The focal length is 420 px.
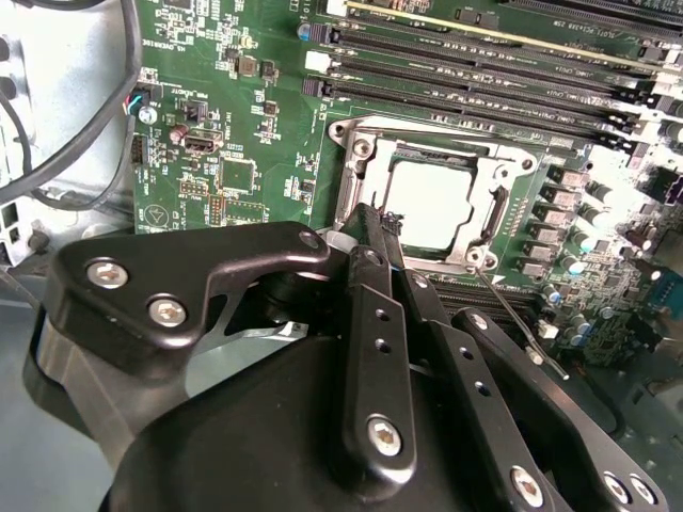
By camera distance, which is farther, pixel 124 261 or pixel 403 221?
pixel 403 221

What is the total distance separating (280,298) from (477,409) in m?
0.055

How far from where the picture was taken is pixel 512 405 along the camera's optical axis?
9.9 cm

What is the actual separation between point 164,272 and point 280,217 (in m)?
0.140

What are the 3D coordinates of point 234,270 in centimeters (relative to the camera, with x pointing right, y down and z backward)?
(-2.3, 0.4, -9.2)

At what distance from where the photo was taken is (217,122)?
0.639 feet

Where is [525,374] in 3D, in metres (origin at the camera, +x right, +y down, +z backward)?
(0.044, 0.029, -0.101)

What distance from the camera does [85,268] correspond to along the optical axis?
0.236 feet

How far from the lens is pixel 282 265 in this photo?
10.4 cm

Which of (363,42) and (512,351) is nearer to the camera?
(512,351)

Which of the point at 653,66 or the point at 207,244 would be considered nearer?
the point at 207,244

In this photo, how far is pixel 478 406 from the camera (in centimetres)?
7.7

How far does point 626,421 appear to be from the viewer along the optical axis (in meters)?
0.228

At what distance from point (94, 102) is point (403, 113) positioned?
0.149 meters

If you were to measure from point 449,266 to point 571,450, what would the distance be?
0.152m

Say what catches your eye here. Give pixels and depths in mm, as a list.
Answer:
- thin metal lever [522, 326]: 242 mm
- green motherboard [245, 129]: 197 mm
- cpu cover [497, 203]: 211 mm

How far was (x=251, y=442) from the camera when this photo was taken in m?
0.062

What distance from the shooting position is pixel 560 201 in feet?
0.686
